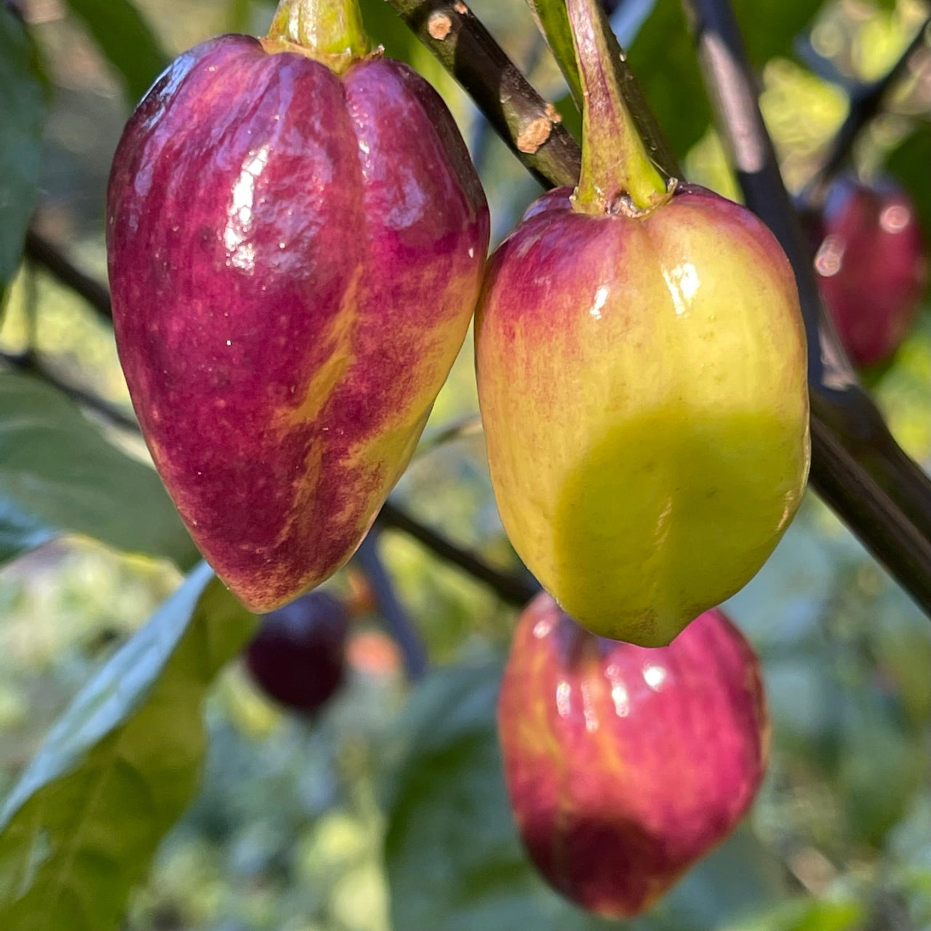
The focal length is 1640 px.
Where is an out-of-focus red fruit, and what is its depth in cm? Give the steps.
Position in the image: (627, 753)
Edge pixels: (593, 910), (708, 611)
Span in pixels = √((708 − 593)² + (910 − 611)²) = 320 px
Real span ≈ 2.2 cm
Depth = focal length × real span ÷ span in pixels = 1640 × 2.2 ÷ 320 = 11.3 cm
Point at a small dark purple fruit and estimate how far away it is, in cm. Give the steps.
Position in the image: (302, 652)
Edge pixels: (280, 703), (325, 592)
Span in pixels = √((325 − 280)² + (703 − 592)²) = 120 px
Real span ≈ 1.5 cm
Depth = focal length × real span ÷ span in pixels = 1640 × 1.5 ÷ 120 = 20.5 cm
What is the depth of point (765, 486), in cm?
8.2
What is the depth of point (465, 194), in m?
0.081
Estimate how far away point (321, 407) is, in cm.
8.1
